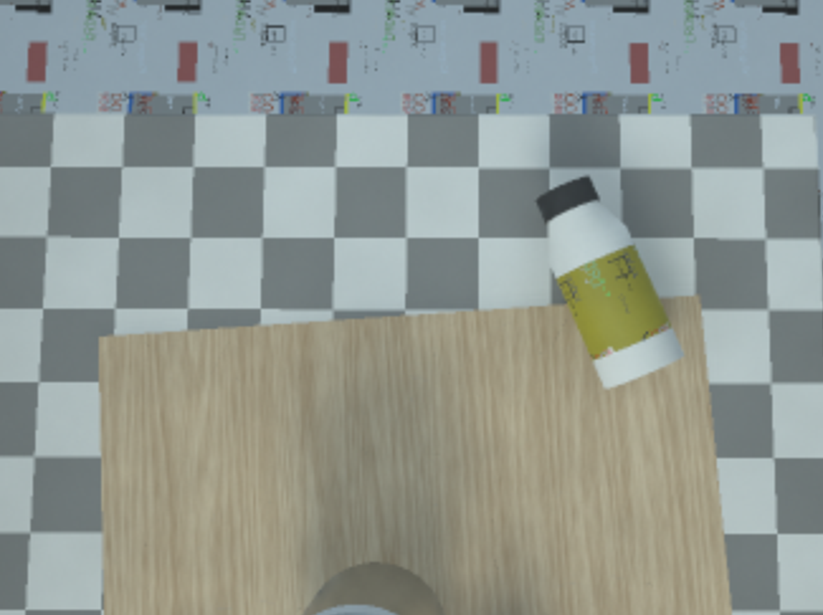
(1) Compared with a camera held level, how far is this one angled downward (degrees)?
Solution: About 85 deg.
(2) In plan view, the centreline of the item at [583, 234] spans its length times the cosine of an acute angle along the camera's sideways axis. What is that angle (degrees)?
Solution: About 67 deg.
